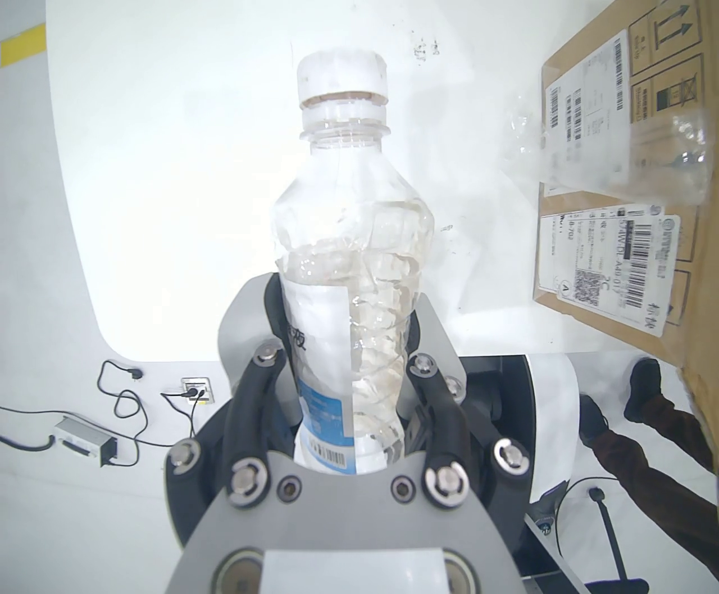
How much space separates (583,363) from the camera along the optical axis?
979 millimetres

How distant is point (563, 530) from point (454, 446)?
188.7 centimetres

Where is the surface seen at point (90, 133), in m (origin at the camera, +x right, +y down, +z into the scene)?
(-0.285, -0.183, 0.271)

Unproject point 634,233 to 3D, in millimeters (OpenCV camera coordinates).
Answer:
(195, -45, 170)

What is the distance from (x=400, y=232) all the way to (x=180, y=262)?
30.3 centimetres

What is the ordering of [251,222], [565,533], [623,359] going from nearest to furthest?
[251,222] < [623,359] < [565,533]

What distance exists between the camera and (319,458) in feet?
0.390

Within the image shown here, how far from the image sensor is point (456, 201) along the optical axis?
0.278 metres

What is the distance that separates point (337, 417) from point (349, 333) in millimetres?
39

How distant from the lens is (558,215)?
246mm

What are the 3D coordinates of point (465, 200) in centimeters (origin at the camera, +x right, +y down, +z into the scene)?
(12.1, -10.4, 27.8)

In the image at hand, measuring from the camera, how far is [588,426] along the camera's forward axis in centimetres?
98.3

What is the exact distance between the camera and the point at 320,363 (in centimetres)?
10.1

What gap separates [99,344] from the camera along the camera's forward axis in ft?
3.413

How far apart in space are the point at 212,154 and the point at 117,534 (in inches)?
79.63

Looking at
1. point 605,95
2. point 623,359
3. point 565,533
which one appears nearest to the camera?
point 605,95

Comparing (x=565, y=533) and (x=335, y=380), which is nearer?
(x=335, y=380)

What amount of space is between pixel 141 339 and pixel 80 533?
1979mm

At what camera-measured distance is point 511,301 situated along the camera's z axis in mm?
302

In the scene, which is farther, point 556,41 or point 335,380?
point 556,41

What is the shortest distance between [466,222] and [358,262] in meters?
0.244

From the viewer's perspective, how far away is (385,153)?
0.269 metres

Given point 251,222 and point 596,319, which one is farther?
point 251,222
